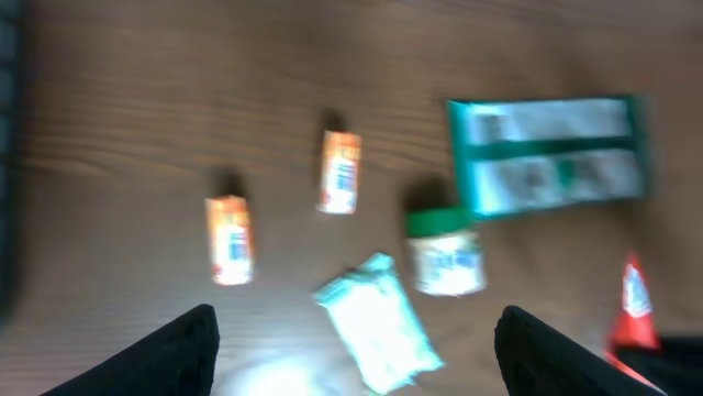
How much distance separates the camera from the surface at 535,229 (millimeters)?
447 millimeters.
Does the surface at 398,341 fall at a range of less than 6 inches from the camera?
No
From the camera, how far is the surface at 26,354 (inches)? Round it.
Roughly 12 inches from the viewpoint.
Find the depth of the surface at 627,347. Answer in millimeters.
Close to 261 millimeters.
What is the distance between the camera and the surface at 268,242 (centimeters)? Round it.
About 36 centimeters from the camera.
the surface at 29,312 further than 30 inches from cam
No
